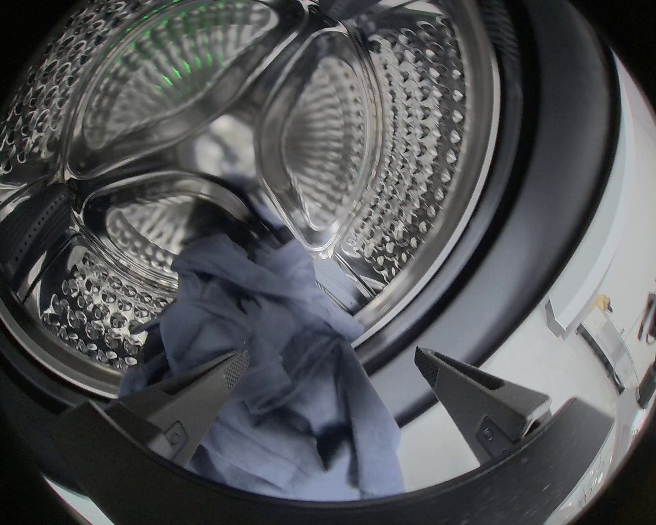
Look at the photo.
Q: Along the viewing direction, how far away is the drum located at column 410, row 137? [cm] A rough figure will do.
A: Its depth is about 21 cm.
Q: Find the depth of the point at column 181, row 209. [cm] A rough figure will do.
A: I'd say 20 cm.
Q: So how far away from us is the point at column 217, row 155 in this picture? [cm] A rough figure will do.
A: It's about 18 cm away.
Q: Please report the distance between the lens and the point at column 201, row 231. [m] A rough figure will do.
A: That's 0.23 m.
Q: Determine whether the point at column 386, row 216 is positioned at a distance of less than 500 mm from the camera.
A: yep
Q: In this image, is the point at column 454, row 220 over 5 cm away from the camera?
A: yep
